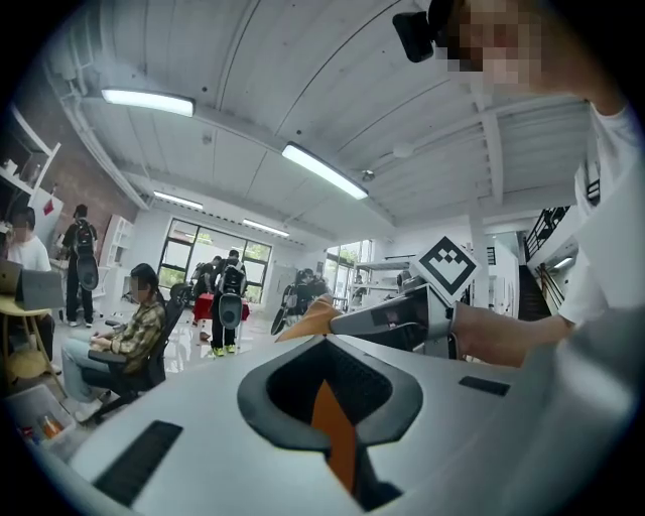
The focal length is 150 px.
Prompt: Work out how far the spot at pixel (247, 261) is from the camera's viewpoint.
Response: Approximately 5141 millimeters

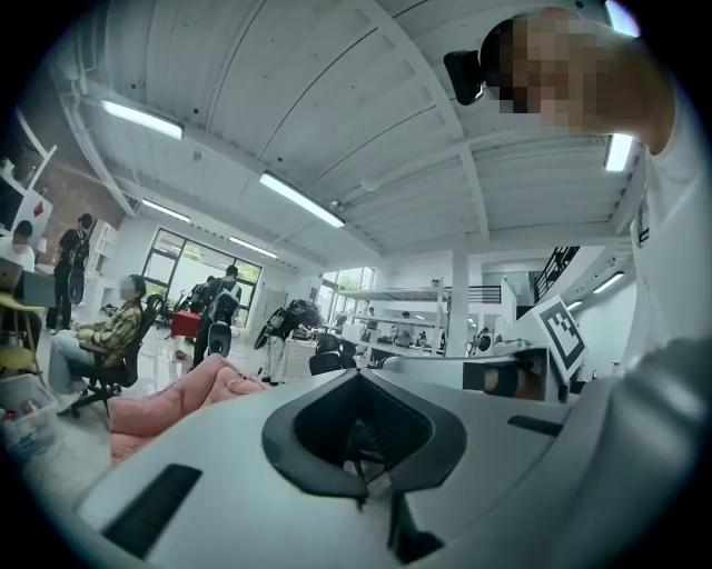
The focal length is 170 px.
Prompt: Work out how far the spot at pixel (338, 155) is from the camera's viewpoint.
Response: Approximately 1545 millimeters

